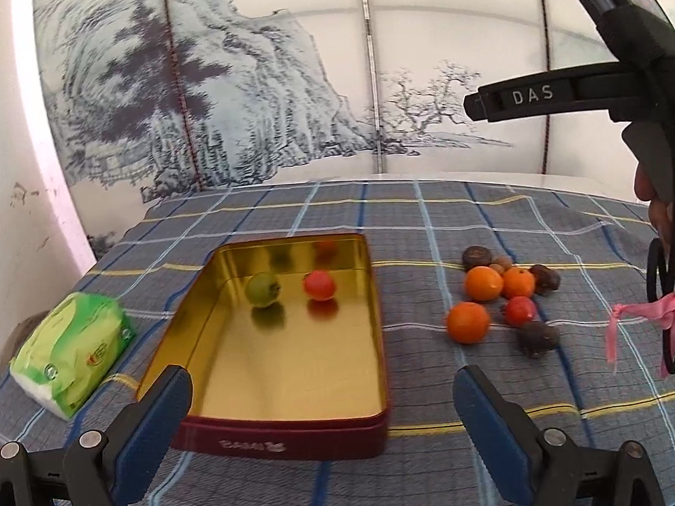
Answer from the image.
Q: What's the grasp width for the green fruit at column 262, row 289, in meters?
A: ~0.036 m.
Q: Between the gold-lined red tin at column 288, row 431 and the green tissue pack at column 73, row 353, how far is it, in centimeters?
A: ~22.3 cm.
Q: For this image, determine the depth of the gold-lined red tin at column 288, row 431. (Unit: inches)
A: ~7.1 in.
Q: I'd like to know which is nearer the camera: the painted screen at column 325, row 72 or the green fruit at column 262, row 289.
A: The green fruit.
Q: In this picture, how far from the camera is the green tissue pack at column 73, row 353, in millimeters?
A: ~240 mm.
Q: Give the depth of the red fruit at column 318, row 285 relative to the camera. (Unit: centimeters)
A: ~33.7 cm.
